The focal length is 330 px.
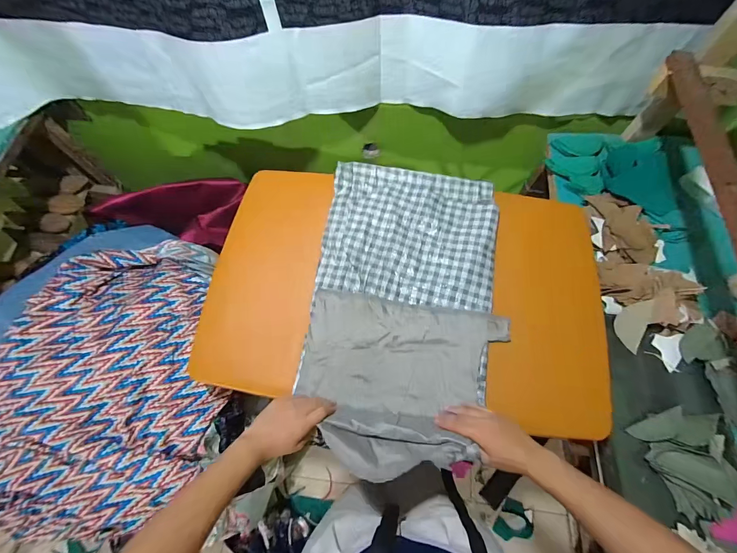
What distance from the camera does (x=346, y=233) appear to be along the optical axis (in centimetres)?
69.0

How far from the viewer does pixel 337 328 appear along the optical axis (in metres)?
0.61

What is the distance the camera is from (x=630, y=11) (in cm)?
67.7

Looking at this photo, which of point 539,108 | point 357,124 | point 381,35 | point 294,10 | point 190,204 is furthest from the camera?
point 190,204

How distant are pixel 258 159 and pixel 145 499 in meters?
1.04

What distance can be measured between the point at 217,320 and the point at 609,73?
106.4 cm

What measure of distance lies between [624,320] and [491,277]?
327 mm

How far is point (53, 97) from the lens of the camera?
3.383 feet

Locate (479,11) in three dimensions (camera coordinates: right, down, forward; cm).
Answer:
(23.1, -55.1, 68.9)

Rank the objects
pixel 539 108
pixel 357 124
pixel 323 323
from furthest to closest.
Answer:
pixel 357 124 → pixel 539 108 → pixel 323 323

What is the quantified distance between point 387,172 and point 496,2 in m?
0.40

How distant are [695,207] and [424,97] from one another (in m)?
0.73

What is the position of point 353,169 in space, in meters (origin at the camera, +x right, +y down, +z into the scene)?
(-0.033, -0.237, 0.739)

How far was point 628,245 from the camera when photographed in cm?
78.0

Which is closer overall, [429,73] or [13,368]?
[13,368]

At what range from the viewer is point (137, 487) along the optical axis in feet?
2.04

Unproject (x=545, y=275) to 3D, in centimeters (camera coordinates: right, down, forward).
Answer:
(35.8, -0.2, 67.1)

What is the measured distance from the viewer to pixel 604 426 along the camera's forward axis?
1.941 ft

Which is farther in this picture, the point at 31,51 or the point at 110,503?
the point at 31,51

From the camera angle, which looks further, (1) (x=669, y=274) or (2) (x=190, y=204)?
(2) (x=190, y=204)

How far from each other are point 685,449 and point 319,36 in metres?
1.12

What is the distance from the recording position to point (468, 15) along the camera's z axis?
2.302ft

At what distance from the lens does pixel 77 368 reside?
0.66 meters
